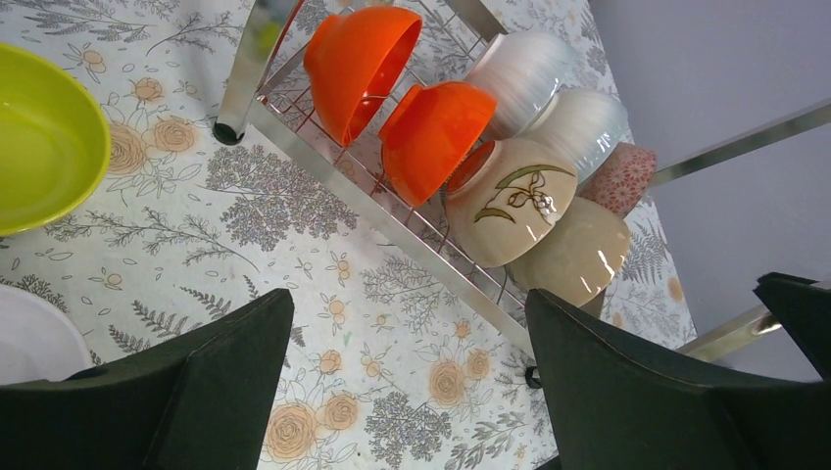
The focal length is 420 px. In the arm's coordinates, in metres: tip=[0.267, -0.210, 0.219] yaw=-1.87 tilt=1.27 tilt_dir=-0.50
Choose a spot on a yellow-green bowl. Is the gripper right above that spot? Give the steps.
Yellow-green bowl: at (53, 122)
Spot straight below the gripper: (263, 340)
Gap right in the picture ≈ -0.150 m
Gap up in the picture ≈ 0.124 m
Picture right, in the arm's axes = (cos(yaw), sin(yaw)) = (cos(-1.87), sin(-1.87)) = (-0.295, -0.956)
Picture up, in the arm's axes = (-sin(yaw), cos(yaw)) = (0.956, -0.295)
Move = gap right × picture right + gap up × picture up = -0.150 × (-0.295, -0.956) + 0.124 × (0.956, -0.295) = (0.163, 0.107) m
Goal = tip + move = (0.267, -0.210) + (0.163, 0.107) = (0.430, -0.103) m
Length of the move = √(0.163² + 0.107²) = 0.195 m
Lined up (within 0.02 m)? 0.195 ≥ 0.02, so no
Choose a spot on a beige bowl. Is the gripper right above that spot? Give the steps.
Beige bowl: at (569, 266)
Spot straight below the gripper: (263, 340)
Gap right in the picture ≈ 0.204 m
Gap up in the picture ≈ 0.061 m
Picture right, in the arm's axes = (cos(yaw), sin(yaw)) = (cos(-1.87), sin(-1.87)) = (-0.295, -0.956)
Picture up, in the arm's axes = (-sin(yaw), cos(yaw)) = (0.956, -0.295)
Move = gap right × picture right + gap up × picture up = 0.204 × (-0.295, -0.956) + 0.061 × (0.956, -0.295) = (-0.002, -0.213) m
Goal = tip + move = (0.267, -0.210) + (-0.002, -0.213) = (0.265, -0.423) m
Length of the move = √((-0.002)² + (-0.213)²) = 0.213 m
Lined up (within 0.02 m)? 0.213 ≥ 0.02, so no
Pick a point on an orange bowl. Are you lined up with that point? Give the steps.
Orange bowl: at (362, 44)
Spot straight below the gripper: (263, 340)
Gap right in the picture ≈ 0.010 m
Gap up in the picture ≈ 0.183 m
Picture right, in the arm's axes = (cos(yaw), sin(yaw)) = (cos(-1.87), sin(-1.87)) = (-0.295, -0.956)
Picture up, in the arm's axes = (-sin(yaw), cos(yaw)) = (0.956, -0.295)
Move = gap right × picture right + gap up × picture up = 0.010 × (-0.295, -0.956) + 0.183 × (0.956, -0.295) = (0.172, -0.064) m
Goal = tip + move = (0.267, -0.210) + (0.172, -0.064) = (0.439, -0.274) m
Length of the move = √(0.172² + (-0.064)²) = 0.184 m
Lined up (within 0.02 m)? 0.184 ≥ 0.02, so no
